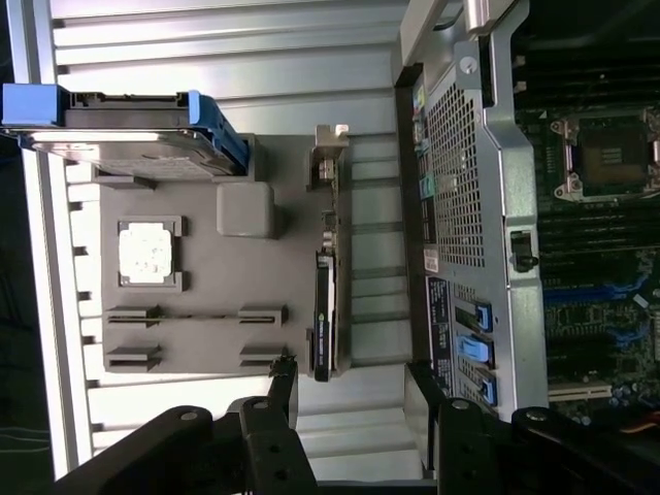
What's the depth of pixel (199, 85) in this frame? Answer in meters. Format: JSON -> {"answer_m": 0.357}
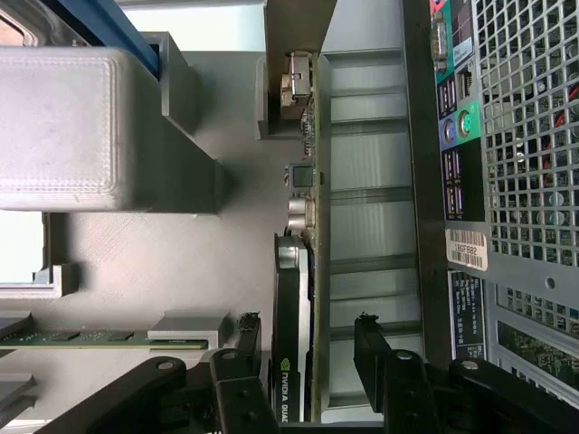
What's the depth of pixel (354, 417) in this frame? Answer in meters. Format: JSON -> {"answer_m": 0.210}
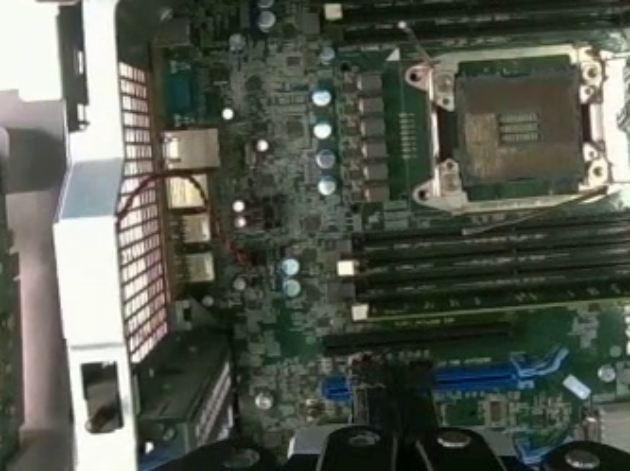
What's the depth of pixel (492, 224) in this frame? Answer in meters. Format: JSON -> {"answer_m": 0.345}
